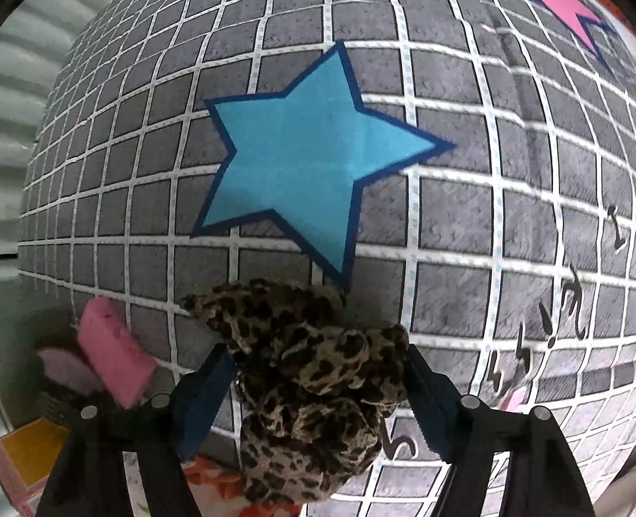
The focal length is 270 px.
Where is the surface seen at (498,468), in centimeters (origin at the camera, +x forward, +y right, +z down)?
(11.1, 12.9, 14.3)

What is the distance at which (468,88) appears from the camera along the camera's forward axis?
0.11 meters

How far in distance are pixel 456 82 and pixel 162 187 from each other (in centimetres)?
18.9

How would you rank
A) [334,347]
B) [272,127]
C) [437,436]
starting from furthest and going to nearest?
[272,127], [334,347], [437,436]

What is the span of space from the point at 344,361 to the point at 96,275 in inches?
8.16

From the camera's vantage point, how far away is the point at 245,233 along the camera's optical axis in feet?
0.45

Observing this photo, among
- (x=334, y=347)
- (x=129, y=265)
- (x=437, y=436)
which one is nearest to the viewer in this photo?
(x=437, y=436)

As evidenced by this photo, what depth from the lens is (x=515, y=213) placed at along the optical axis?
110mm

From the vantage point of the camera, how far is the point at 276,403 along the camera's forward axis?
0.307ft

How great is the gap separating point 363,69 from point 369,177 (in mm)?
68

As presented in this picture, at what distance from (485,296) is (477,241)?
0.03 metres

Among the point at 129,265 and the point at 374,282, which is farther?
the point at 129,265

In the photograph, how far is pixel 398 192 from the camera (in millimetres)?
123

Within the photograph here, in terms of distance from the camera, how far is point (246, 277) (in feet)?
0.45

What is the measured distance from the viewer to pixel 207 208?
5.61 inches

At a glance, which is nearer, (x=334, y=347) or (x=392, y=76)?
(x=334, y=347)

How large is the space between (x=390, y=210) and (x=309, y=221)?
1.58 inches

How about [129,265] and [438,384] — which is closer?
[438,384]

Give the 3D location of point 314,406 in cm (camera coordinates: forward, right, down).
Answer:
(9.1, -0.1, 5.6)

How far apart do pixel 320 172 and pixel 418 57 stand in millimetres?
95

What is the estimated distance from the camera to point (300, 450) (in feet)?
0.30

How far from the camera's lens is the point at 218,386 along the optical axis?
8.9cm

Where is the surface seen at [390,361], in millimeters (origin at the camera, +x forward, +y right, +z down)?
(98, 29, 40)
